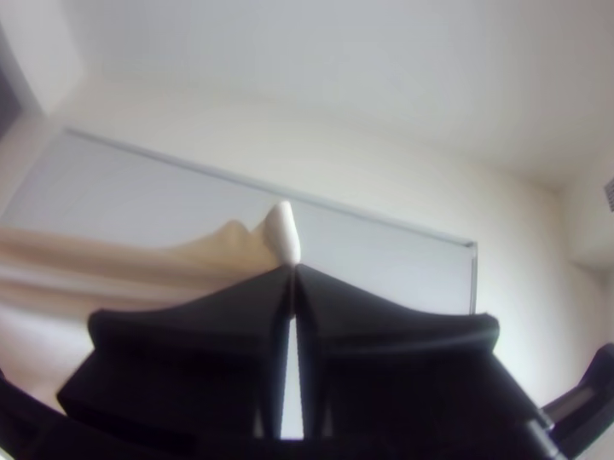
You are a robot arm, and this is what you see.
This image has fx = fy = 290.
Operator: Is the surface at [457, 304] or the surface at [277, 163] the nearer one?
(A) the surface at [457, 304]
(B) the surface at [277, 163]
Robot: (A) the surface at [457, 304]
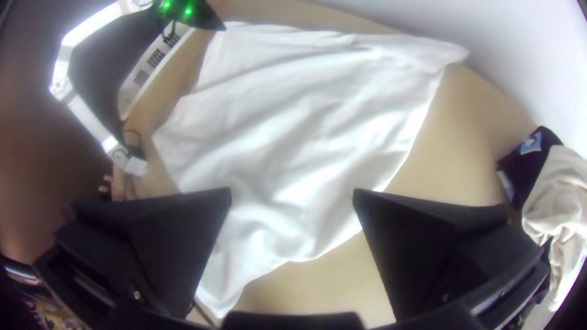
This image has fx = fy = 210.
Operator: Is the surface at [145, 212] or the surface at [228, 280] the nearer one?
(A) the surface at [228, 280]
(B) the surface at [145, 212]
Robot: (B) the surface at [145, 212]
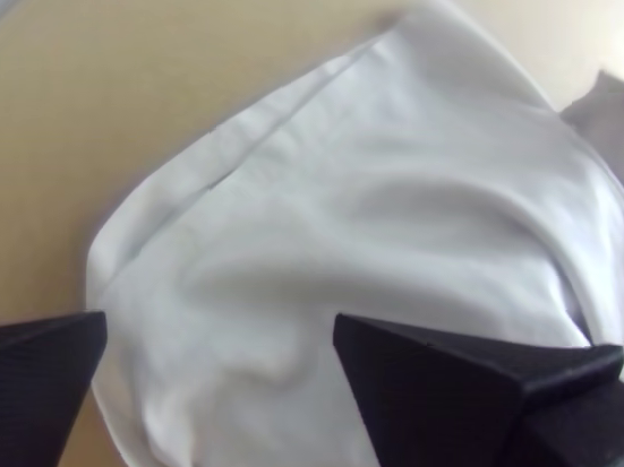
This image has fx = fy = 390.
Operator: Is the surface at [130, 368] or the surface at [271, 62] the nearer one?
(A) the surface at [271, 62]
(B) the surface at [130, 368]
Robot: (B) the surface at [130, 368]
